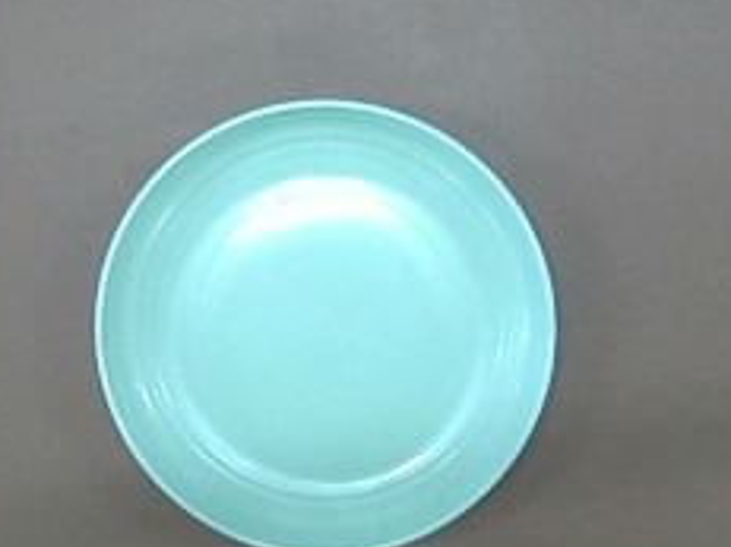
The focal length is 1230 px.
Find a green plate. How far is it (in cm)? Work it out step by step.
Pixel: (324, 305)
Opposite edges: (96, 328), (555, 328)
Apparent span = 555 − 96 = 459 px
True span ≈ 19.8 cm
Distance = focal length × true span / apparent span = 1230 × 19.8 / 459 = 53.1 cm
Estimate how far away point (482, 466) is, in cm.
53.4
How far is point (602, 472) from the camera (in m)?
0.552
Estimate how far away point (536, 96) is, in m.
0.544
